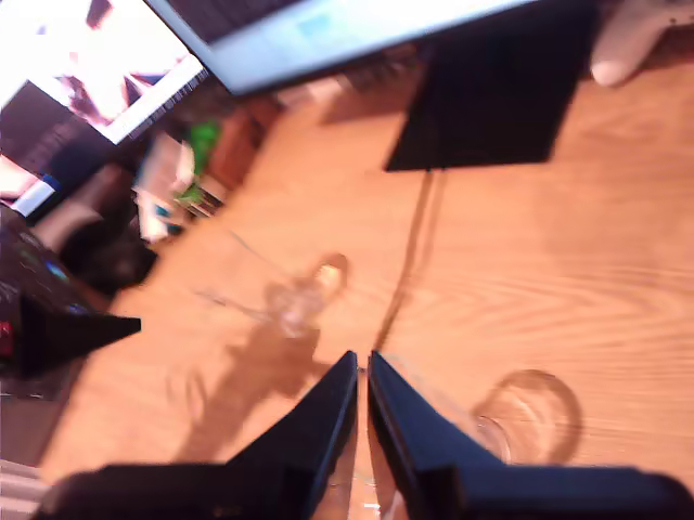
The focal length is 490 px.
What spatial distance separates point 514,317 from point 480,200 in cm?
12.2

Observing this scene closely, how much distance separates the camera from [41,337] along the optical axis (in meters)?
0.35

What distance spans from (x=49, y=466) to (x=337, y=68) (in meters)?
0.66

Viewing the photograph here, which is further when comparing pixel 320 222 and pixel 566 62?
pixel 320 222

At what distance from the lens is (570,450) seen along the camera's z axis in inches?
11.56

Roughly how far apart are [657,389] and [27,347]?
404 millimetres

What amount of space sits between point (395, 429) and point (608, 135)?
37.9 centimetres

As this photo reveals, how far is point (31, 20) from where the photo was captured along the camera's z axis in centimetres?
59.7

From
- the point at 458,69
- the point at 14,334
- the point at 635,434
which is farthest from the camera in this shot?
the point at 458,69

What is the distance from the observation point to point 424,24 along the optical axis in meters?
0.39

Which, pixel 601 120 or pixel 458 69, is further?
pixel 458 69

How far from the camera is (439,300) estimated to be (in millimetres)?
410

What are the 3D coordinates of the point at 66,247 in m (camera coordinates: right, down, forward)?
(-0.483, -0.021, 0.837)

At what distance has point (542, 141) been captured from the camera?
1.390ft

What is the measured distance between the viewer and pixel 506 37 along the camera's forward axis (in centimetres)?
52.2

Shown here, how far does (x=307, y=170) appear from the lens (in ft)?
2.13

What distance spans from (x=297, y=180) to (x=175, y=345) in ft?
0.87

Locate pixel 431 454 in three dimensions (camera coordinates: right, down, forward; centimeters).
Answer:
(1.3, 3.2, 8.1)

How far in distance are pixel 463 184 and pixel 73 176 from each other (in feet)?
2.10

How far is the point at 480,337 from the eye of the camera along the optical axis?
0.37 metres

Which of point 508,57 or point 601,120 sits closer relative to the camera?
point 601,120

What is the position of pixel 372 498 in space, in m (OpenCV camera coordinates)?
(0.014, 0.173, 0.358)

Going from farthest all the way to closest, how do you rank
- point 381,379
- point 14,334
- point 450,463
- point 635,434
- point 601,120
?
1. point 601,120
2. point 14,334
3. point 635,434
4. point 381,379
5. point 450,463
